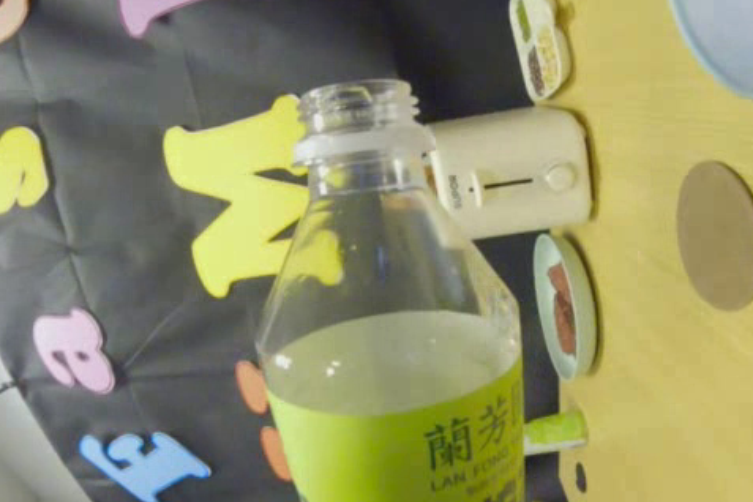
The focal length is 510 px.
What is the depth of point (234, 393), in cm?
97.2
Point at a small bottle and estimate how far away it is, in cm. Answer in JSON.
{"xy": [392, 330], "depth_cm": 9.8}
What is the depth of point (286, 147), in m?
0.767
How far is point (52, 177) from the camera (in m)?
0.759
